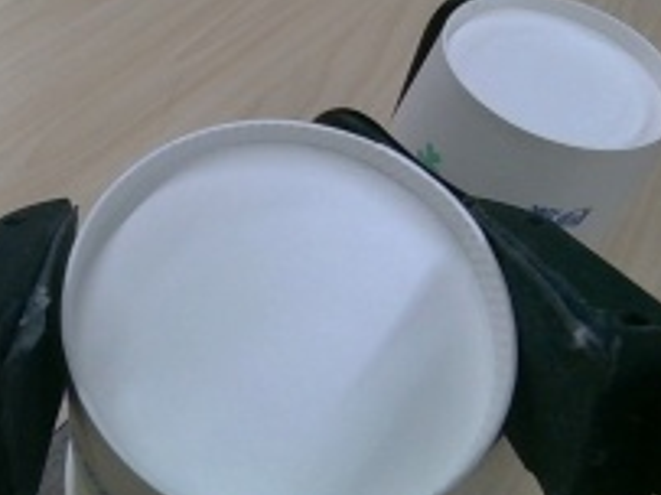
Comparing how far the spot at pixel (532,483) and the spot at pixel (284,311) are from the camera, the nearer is the spot at pixel (284,311).
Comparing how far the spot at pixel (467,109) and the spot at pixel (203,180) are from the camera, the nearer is the spot at pixel (203,180).
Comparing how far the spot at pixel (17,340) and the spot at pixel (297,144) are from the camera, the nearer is the spot at pixel (17,340).
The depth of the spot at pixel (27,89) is 311 millimetres.
